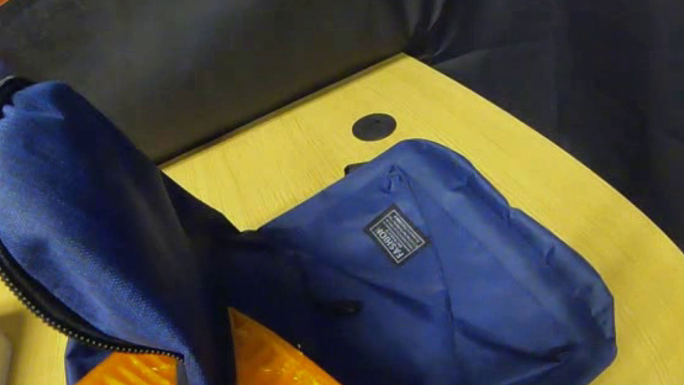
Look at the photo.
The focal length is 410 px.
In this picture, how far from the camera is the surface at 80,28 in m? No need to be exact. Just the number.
0.31
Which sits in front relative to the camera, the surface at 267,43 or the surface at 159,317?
surface at 159,317
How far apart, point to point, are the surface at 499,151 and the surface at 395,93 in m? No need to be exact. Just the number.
0.17
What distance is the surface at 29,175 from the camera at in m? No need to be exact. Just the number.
0.08
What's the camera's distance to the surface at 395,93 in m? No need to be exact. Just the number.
0.49
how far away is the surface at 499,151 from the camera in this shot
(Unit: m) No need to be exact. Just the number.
0.38
